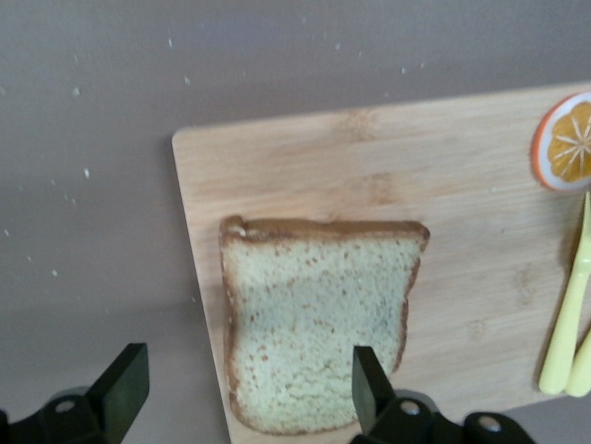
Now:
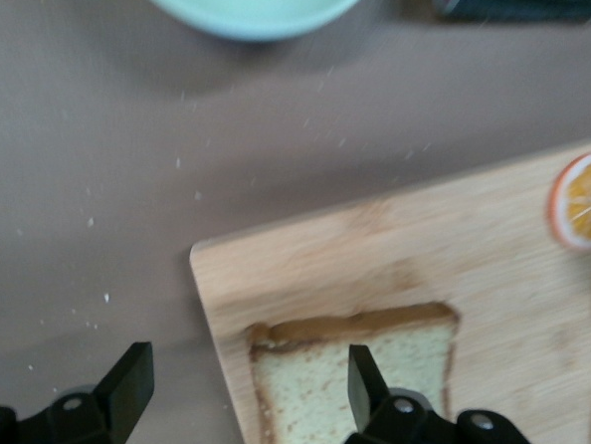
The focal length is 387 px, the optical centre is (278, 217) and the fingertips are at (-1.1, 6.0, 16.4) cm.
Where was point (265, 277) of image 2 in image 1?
[244, 169]
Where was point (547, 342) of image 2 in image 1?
[510, 279]
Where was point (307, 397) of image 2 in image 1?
[272, 290]
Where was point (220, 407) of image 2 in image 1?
[188, 297]
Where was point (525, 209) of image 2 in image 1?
[510, 141]
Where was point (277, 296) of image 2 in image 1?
[254, 190]
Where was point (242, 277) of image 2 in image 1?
[222, 166]
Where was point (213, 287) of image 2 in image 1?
[192, 172]
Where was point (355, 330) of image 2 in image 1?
[326, 231]
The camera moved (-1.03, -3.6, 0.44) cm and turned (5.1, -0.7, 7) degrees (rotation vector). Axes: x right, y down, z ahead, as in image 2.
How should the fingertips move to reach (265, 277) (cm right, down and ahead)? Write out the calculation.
Same point in image 1: (244, 169)
Lens distortion: small
Corrected for the turn = (244, 169) rotated by (-5.1, 0.7, -7) degrees = (245, 208)
Disparity in y = 208 - 277 = -69 px
Pixels from centre = 208 - 217 = -9 px
Depth = (focal length · move down - pixels from centre · move ahead) / disparity = (387 · (-3.6) - (-9) · 0.44) / (-69) = (-1393.2 - (-3.96)) / (-69) = -1389.24 / (-69) = 20.1 cm
Right of the camera = (x - centre x) · depth / focal length = (265 - 278) · 20.1 / 387 = -0.7 cm
Down from the camera = (y - centre y) · depth / focal length = (277 - 217) · 20.1 / 387 = 3.1 cm
From the fingertips = (right, down, depth) - fingertips = (-0.7, 3.1, 20.1) - (-1.1, 6.0, 16.4) = (0.4, -2.9, 3.7) cm
Would the fingertips close on that exact spot? no
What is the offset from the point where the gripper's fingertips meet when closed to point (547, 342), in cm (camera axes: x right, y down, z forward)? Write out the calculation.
Same point in image 1: (510, 279)
Lens distortion: small
Corrected for the turn = (510, 279) rotated by (-5.1, 0.7, -7) degrees = (528, 285)
Disparity in y = 285 - 342 = -57 px
Pixels from centre = 285 - 217 = 68 px
Depth = (focal length · move down - pixels from centre · move ahead) / disparity = (387 · (-3.6) - 68 · 0.44) / (-57) = (-1393.2 - 29.92) / (-57) = -1423.12 / (-57) = 25.0 cm
Right of the camera ≈ 17.7 cm
Down from the camera ≈ 8.2 cm
From the fingertips = (right, down, depth) - fingertips = (17.7, 8.2, 25.0) - (-1.1, 6.0, 16.4) = (18.8, 2.2, 8.6) cm
Would the fingertips close on that exact spot? no
